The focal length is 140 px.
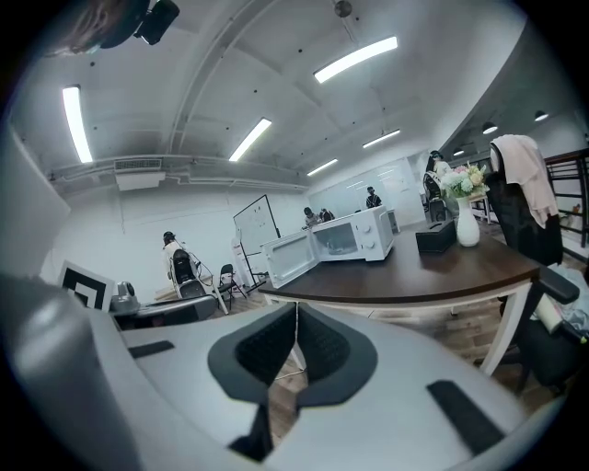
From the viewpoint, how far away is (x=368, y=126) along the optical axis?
3.908 m

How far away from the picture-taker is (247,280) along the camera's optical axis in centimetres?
334.8

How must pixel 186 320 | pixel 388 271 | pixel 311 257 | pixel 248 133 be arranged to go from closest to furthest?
1. pixel 186 320
2. pixel 388 271
3. pixel 311 257
4. pixel 248 133

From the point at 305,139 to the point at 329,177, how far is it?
1.955 meters

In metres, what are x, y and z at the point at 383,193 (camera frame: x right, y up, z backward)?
(3.168, 1.543, -4.571)

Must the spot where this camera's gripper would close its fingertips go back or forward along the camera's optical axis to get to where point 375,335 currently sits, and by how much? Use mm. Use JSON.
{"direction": "back", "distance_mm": 47}

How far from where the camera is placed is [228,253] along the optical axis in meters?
3.418

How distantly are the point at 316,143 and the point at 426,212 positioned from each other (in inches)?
185.73

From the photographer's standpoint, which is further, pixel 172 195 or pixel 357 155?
pixel 357 155

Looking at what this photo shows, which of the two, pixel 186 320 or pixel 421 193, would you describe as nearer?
pixel 186 320

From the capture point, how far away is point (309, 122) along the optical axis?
11.084 ft

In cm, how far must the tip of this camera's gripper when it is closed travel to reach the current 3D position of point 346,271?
61.7

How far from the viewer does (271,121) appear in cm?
192.2

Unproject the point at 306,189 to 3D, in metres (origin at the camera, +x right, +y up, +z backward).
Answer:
(0.431, 2.094, -6.238)

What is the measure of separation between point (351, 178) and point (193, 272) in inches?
221.18

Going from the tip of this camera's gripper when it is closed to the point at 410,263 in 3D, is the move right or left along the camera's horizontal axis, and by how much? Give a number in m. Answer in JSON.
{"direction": "right", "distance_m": 0.476}

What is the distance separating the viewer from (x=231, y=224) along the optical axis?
3.650 meters

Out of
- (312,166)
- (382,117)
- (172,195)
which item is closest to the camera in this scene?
(172,195)

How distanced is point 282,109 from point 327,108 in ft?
4.028

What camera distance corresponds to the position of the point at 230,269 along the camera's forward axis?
2.748 meters

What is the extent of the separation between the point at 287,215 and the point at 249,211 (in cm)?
286.0

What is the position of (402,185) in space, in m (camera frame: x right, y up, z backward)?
(3.762, 1.792, -4.145)

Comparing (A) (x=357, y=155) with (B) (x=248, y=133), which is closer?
(B) (x=248, y=133)

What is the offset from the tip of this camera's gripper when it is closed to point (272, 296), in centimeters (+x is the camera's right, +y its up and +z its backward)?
(-13.4, -29.7, -64.2)

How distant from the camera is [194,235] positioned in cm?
291.2

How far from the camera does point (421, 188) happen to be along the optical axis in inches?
148.96

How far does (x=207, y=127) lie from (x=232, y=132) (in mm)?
632
